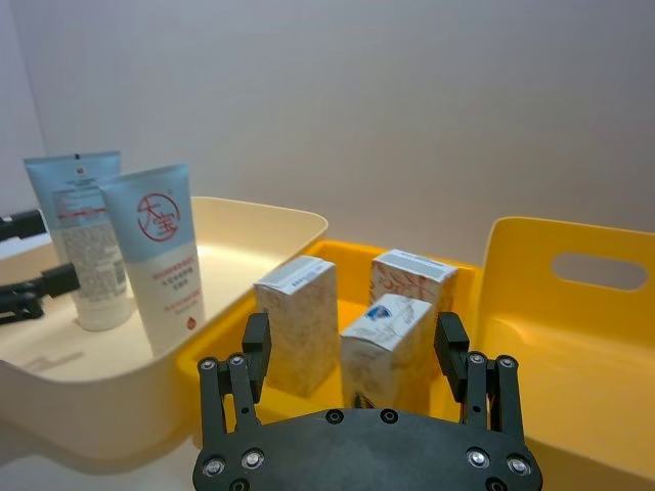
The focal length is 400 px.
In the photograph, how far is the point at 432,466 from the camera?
10.2 centimetres

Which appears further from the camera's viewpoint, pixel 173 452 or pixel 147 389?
pixel 173 452

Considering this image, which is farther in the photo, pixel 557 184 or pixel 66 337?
pixel 557 184

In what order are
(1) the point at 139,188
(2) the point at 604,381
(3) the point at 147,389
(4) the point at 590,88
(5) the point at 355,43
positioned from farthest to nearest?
(5) the point at 355,43 > (4) the point at 590,88 > (2) the point at 604,381 > (1) the point at 139,188 > (3) the point at 147,389

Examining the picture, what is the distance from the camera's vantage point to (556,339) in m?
0.403

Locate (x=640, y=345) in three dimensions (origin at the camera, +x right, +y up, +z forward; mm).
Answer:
(297, -95, 380)

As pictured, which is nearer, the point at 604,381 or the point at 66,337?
the point at 604,381

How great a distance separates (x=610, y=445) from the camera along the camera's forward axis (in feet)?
0.955

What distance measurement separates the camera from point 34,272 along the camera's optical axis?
15.98 inches

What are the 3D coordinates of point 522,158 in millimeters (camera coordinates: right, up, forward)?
(209, 95, 434)

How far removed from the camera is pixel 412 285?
316 millimetres

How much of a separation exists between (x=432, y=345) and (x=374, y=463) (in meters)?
0.190

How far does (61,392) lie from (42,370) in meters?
0.156

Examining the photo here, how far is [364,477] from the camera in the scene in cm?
10.0

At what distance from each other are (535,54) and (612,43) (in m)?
0.063

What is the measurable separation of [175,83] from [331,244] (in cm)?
35.4

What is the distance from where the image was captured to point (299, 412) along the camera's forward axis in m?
0.223

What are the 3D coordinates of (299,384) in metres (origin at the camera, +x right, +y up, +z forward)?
(-0.023, -0.107, 0.309)

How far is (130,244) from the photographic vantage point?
0.980 feet

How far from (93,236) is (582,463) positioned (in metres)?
0.402

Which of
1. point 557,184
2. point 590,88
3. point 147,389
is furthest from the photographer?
point 557,184

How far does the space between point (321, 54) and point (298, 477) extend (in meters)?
0.480

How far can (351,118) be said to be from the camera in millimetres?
497
